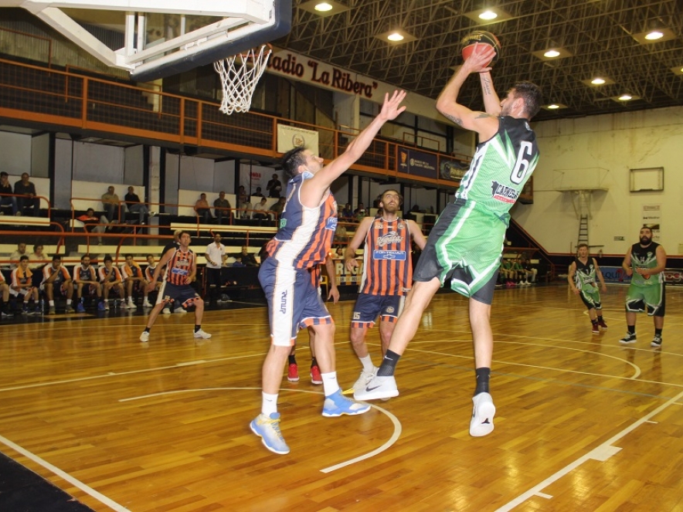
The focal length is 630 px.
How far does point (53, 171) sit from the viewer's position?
17.1 metres

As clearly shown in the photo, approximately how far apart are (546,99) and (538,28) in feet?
24.7

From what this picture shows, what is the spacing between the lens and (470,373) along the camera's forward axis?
6.75 metres

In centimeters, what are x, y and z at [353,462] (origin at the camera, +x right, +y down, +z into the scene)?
(7, 123, 375)

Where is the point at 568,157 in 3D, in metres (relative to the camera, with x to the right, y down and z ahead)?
(10.83, -4.69, 29.99)

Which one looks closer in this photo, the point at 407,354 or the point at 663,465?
the point at 663,465

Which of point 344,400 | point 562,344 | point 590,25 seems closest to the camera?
point 344,400

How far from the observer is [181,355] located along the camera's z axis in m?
7.74

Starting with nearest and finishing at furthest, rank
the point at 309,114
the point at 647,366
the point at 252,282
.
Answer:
the point at 647,366
the point at 252,282
the point at 309,114

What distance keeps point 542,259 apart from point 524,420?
27.2 metres

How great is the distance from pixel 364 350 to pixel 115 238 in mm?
12193

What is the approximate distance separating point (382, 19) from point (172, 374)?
16123 millimetres

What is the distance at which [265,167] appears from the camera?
23434 mm

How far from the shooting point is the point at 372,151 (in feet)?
75.6

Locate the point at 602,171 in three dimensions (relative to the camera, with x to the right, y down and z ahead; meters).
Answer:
(11.97, -3.90, 28.82)

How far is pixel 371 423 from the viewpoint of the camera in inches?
182

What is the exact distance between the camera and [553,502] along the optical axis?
3.18 metres

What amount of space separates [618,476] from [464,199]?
71.1 inches

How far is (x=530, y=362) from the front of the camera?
7.63 m

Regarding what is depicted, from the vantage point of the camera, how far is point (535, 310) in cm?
1491

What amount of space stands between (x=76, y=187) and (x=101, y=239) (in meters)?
2.84

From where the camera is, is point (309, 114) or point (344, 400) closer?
point (344, 400)

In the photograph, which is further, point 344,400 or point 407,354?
point 407,354
